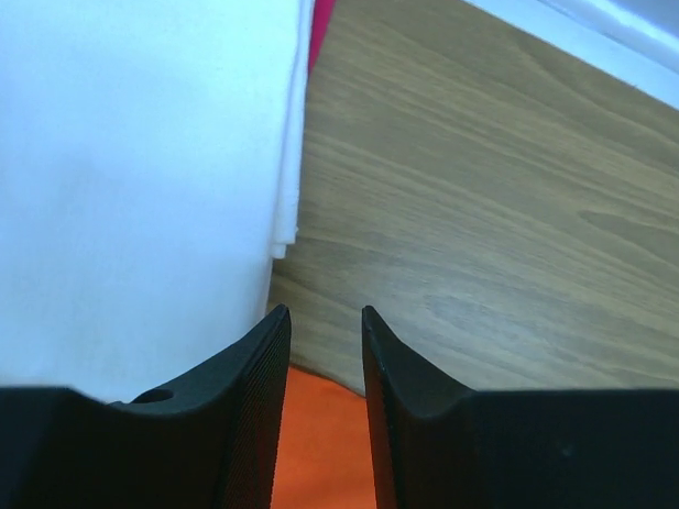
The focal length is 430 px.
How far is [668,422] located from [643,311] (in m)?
0.240

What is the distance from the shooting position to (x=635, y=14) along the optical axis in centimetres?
20.8

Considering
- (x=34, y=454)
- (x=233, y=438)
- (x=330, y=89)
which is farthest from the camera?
(x=330, y=89)

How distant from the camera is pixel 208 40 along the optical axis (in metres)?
0.168

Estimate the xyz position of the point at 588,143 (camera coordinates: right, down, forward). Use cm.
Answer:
(12.6, -5.6, 21.7)

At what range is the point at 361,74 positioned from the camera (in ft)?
0.653

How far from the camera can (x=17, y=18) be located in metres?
0.154

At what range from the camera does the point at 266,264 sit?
0.176 metres

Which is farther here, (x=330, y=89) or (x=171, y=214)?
(x=330, y=89)

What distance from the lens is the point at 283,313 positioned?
13.6 centimetres

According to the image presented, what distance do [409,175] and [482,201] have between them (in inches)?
1.53

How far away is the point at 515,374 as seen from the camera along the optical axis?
0.715ft

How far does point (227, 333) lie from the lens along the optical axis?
0.174m

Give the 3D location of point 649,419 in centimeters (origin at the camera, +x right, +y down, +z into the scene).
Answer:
(2.3, 1.2, 3.1)

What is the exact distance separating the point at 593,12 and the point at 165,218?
222 millimetres

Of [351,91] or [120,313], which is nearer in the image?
[120,313]

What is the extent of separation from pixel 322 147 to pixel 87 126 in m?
0.094

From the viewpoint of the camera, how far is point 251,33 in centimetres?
17.2

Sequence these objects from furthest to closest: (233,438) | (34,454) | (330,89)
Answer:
1. (330,89)
2. (233,438)
3. (34,454)

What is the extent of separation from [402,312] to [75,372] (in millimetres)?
141

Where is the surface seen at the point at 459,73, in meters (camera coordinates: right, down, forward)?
(0.057, -0.087, 0.206)

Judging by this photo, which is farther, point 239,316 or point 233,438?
point 239,316
